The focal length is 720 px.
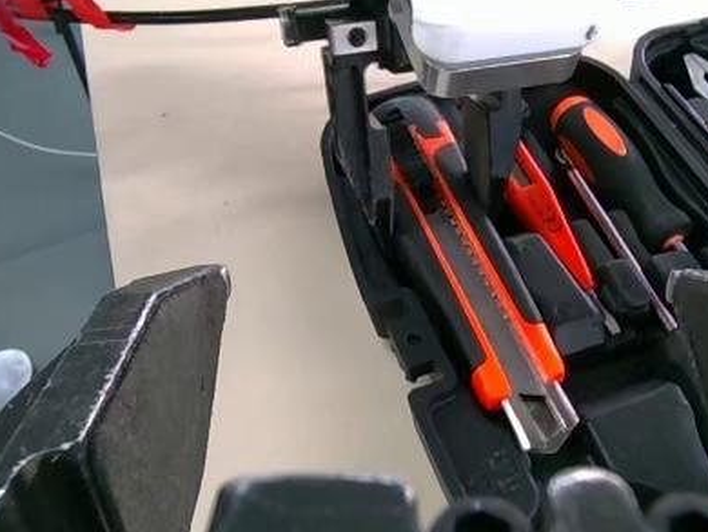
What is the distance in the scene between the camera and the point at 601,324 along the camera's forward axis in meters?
0.240

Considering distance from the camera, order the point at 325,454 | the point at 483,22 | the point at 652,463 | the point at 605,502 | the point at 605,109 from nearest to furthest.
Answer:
the point at 605,502
the point at 483,22
the point at 652,463
the point at 325,454
the point at 605,109

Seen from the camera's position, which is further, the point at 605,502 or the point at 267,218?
the point at 267,218

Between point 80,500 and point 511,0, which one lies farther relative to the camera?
point 511,0

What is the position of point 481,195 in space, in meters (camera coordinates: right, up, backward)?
(0.048, 0.026, -0.264)

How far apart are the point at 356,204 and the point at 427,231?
3.0cm

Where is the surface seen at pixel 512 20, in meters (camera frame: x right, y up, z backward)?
(0.037, 0.057, -0.166)

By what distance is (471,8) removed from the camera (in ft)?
0.546

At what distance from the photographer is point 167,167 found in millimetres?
344

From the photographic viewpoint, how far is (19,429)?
64 mm

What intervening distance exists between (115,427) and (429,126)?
0.790 ft

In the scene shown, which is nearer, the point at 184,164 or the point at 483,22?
the point at 483,22

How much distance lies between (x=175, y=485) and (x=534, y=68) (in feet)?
0.472

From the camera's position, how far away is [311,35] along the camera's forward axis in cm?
23.7

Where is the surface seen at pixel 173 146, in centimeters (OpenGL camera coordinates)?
(-8.6, 5.7, -35.2)

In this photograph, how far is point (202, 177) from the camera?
1.107 feet

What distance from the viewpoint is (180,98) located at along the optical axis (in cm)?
37.0

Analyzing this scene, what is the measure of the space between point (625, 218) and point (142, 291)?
9.00 inches

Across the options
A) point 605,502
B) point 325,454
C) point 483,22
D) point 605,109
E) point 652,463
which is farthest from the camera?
point 605,109

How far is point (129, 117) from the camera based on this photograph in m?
0.366

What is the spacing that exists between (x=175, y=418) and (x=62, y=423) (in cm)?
1.7

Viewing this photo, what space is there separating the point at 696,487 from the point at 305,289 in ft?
0.531

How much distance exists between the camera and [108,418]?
6.5 cm
